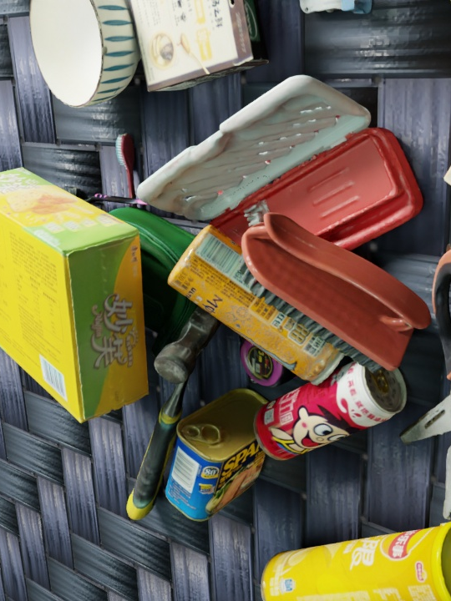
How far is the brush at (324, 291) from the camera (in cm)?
55.9
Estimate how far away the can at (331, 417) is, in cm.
63.7
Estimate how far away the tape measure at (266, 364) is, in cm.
66.7
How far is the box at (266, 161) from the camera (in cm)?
59.9
